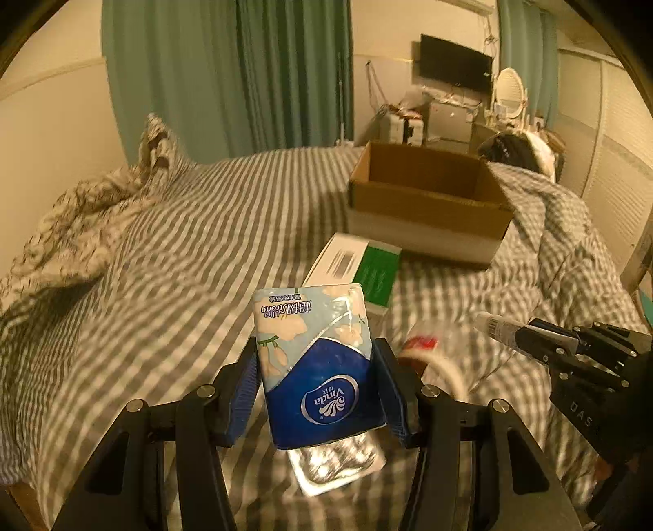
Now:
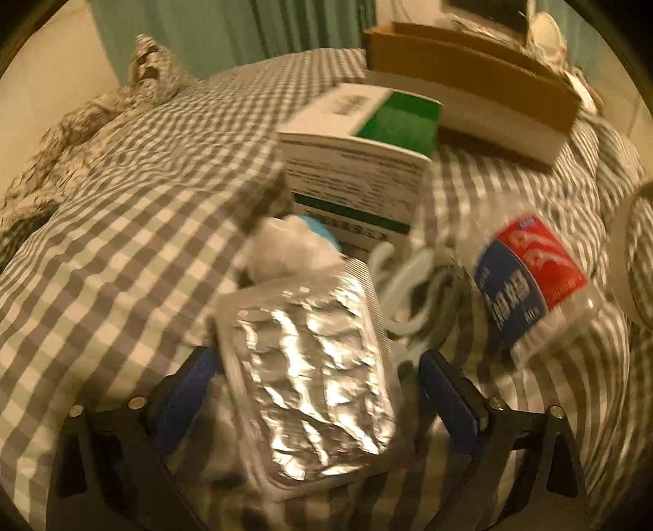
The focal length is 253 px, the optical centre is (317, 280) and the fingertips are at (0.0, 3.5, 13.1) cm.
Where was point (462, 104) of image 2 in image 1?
[418, 234]
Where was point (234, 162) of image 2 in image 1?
[253, 281]
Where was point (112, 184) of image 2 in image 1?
[161, 293]
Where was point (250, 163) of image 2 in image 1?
[265, 284]
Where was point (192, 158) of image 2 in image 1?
[218, 272]
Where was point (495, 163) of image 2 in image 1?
[441, 274]
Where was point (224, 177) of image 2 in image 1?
[251, 297]
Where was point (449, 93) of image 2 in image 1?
[409, 227]
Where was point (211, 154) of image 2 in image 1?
[233, 271]
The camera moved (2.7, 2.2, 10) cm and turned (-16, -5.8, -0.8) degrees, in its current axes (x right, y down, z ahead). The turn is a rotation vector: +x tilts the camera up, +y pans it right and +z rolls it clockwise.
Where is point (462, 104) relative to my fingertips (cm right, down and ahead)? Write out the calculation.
In image 1: (418, 234)
Lens distortion: too large to triangulate
Depth by eye ≈ 15.6 cm
Right of the camera ≈ 13.0 cm
Down from the camera ≈ -15.7 cm
Offset = (right, down, depth) − fingertips = (13.0, -15.7, 15.6) − (0.0, 3.5, 13.1) = (13.0, -19.2, 2.5) cm
Between the fingers? no
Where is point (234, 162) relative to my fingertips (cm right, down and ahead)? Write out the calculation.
In image 1: (253, 281)
Lens distortion: too large to triangulate
Depth by eye ≈ 20.0 cm
Right of the camera ≈ -7.4 cm
Down from the camera ≈ -10.6 cm
Offset = (right, down, depth) − fingertips = (-7.4, -10.6, 20.0) − (0.0, 3.5, 13.1) = (-7.4, -14.1, 6.9) cm
Between the fingers? no
